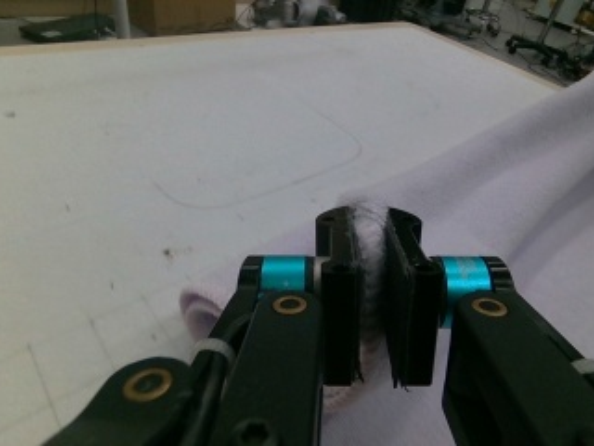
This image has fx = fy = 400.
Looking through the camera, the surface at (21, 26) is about 187.8 centimetres away.
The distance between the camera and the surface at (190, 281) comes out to 17.4 centimetres.
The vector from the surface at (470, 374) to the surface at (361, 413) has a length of 8.5 centimetres.
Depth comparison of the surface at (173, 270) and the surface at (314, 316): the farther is the surface at (173, 270).
